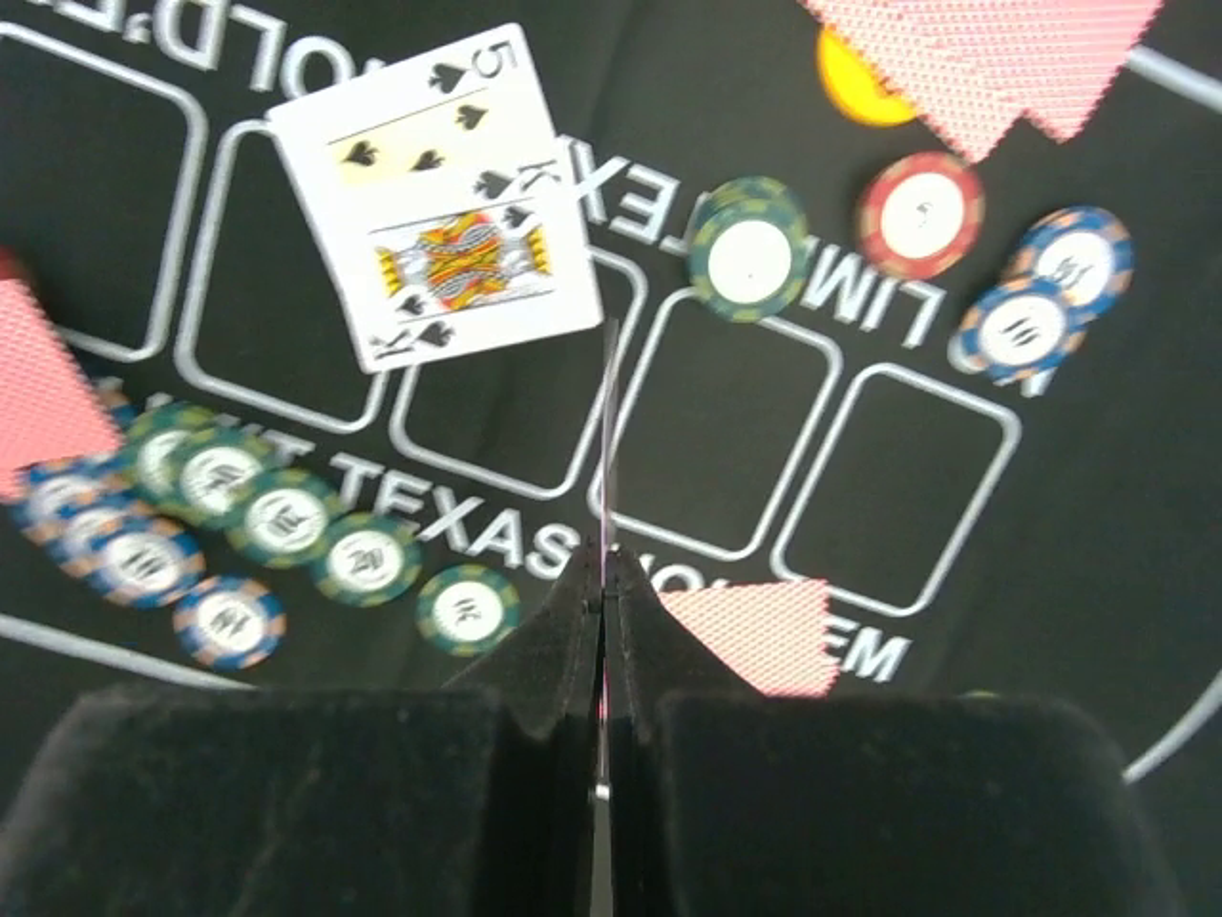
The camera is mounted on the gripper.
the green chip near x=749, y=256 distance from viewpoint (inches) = 10
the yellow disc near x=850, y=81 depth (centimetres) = 25
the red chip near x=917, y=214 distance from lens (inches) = 10
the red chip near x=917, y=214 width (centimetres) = 4
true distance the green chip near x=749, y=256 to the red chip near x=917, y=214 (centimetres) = 6
